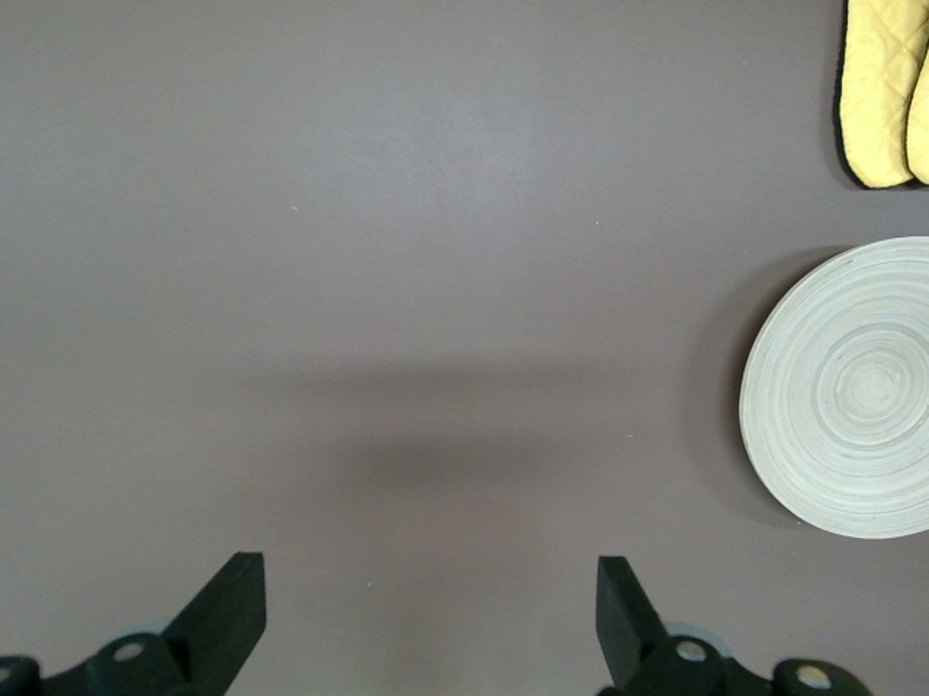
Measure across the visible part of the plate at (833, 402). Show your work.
True size ≈ 27.2 cm
Edges: (833, 257), (833, 531)
Apparent size = 531 − 257 = 274 px
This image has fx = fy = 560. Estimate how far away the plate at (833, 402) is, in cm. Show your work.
Distance from the camera = focal length × true size ÷ apparent size = 560 × 27.2 ÷ 274 = 55.6 cm
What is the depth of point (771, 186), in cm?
52.5
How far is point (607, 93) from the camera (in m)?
0.506
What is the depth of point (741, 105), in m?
0.511
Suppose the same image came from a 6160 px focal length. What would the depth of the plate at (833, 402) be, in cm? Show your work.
Distance from the camera = focal length × true size ÷ apparent size = 6160 × 27.2 ÷ 274 = 611.5 cm
